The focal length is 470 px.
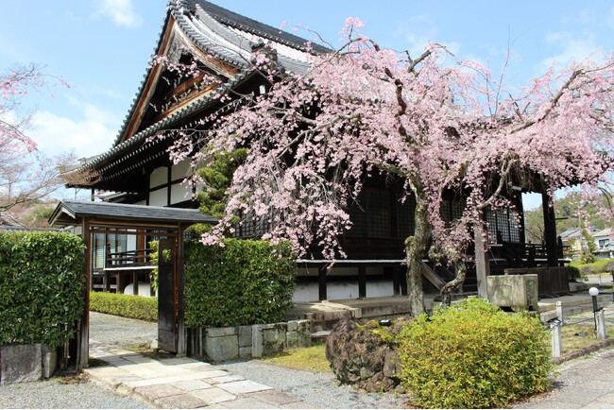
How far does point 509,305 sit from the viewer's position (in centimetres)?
885

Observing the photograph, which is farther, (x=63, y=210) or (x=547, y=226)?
(x=547, y=226)

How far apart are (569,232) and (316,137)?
78.4 meters

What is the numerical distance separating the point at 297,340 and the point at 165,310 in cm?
267

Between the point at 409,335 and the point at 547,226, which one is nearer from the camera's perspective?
the point at 409,335

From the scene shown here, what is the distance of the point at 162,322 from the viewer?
909 centimetres

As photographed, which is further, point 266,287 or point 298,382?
point 266,287

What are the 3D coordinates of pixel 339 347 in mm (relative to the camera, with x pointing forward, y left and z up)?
(6797, -470, -2048)

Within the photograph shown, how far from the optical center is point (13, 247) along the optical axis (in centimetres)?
685

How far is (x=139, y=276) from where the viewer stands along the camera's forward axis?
1633cm

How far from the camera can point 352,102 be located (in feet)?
29.0

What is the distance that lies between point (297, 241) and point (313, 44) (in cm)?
1493

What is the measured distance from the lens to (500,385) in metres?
5.55

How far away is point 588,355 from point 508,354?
148 inches

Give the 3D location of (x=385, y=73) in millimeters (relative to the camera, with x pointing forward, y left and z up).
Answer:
(7188, -1202, 2008)

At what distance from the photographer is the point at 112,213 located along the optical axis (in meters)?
7.69

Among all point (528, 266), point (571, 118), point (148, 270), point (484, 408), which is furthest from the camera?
point (528, 266)

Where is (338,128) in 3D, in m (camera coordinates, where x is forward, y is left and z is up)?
(9.19, -0.62, 1.48)

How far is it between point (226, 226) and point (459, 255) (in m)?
4.79

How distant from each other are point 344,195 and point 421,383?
16.1ft

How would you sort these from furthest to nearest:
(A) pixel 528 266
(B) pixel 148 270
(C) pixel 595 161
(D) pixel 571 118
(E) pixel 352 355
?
(A) pixel 528 266 → (B) pixel 148 270 → (C) pixel 595 161 → (D) pixel 571 118 → (E) pixel 352 355

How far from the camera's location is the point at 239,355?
29.0 ft

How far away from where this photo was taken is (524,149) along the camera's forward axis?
8453 millimetres
